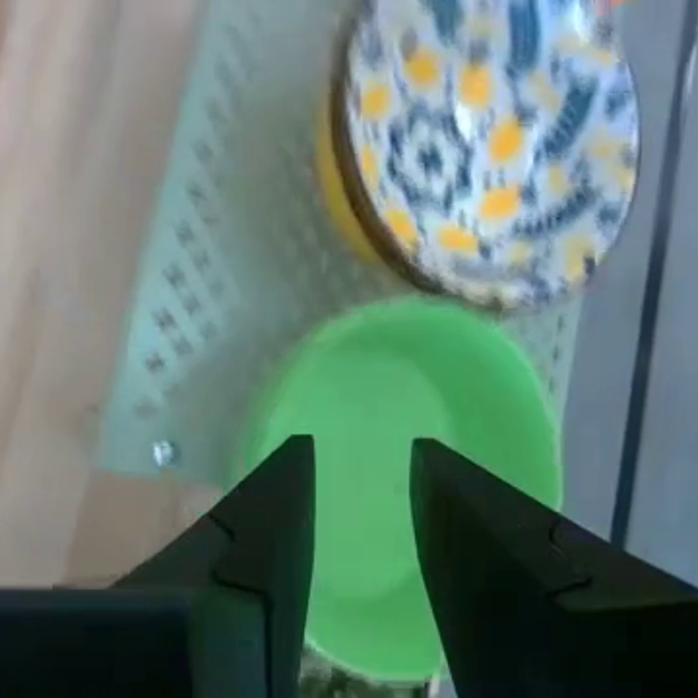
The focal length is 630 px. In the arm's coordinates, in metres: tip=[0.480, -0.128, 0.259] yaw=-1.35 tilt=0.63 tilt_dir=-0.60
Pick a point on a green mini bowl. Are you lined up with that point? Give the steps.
Green mini bowl: at (410, 369)
Going straight down, the gripper lands at: (159, 426)
Gap right in the image ~ 0.086 m
Gap up in the image ~ 0.022 m
Image right, in the arm's axes = (cos(yaw), sin(yaw)) = (cos(-1.35), sin(-1.35)) = (0.219, -0.976)
Image up, in the arm's axes = (-sin(yaw), cos(yaw)) = (0.976, 0.219)
Move = gap right * image right + gap up * image up = 0.086 * (0.219, -0.976) + 0.022 * (0.976, 0.219) = (0.040, -0.079) m
Goal = tip + move = (0.480, -0.128) + (0.040, -0.079) = (0.520, -0.207) m
Distance to move = sqrt(0.040**2 + (-0.079)**2) = 0.089 m
Lined up (within 0.02 m)? 0.089 >= 0.02, so no
